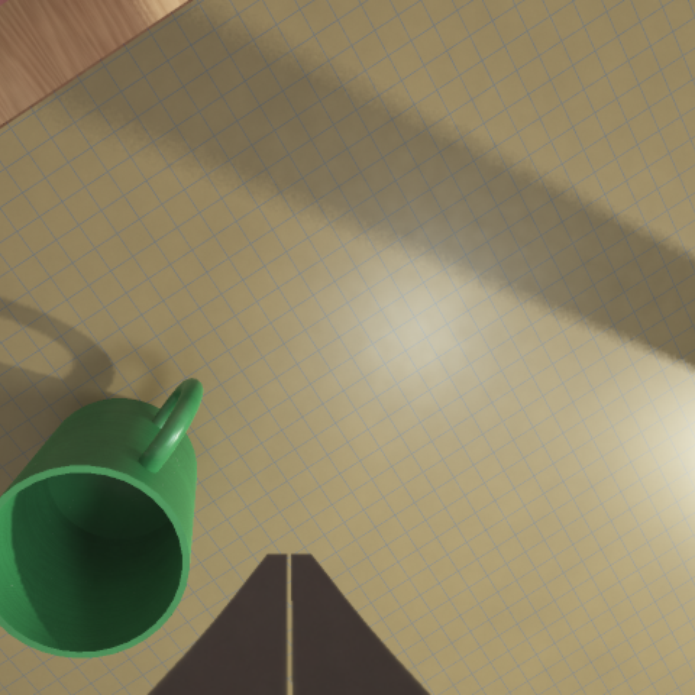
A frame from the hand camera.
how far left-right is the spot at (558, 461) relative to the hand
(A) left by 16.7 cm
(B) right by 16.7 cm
(B)

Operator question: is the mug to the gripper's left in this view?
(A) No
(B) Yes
(B)

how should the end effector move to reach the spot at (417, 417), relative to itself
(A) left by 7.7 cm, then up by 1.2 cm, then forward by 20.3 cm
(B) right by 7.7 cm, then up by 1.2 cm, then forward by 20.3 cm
(B)

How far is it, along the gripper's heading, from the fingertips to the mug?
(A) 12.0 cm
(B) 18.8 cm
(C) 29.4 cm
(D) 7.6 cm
(B)

